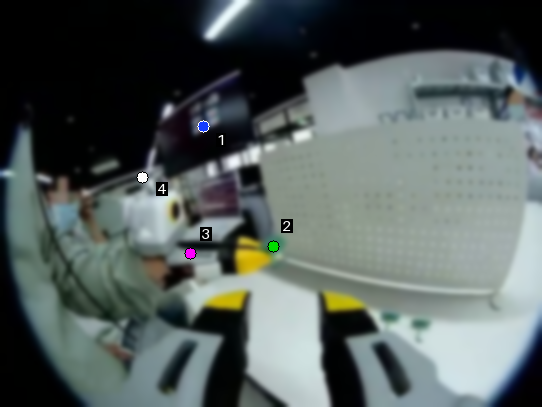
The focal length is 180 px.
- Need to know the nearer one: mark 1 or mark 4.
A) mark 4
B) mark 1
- B
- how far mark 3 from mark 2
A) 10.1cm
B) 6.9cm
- A
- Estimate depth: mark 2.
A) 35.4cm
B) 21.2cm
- B
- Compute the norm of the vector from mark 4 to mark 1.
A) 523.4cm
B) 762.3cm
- A
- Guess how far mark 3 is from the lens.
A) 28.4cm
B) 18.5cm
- B
